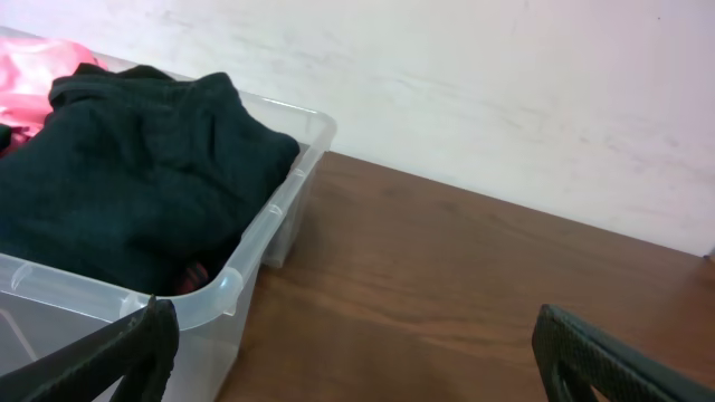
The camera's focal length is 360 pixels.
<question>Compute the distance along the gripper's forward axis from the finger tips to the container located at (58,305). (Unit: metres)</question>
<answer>0.040</answer>
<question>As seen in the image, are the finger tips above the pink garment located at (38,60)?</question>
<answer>No.</answer>
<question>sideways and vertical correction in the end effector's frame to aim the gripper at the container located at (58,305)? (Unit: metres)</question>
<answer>left by 0.118, then down by 0.027</answer>
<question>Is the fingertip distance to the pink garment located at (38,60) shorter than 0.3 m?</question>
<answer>No.</answer>
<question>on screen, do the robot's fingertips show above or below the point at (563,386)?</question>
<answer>Above.</answer>
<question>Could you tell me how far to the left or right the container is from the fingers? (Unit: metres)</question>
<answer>left by 0.118</answer>
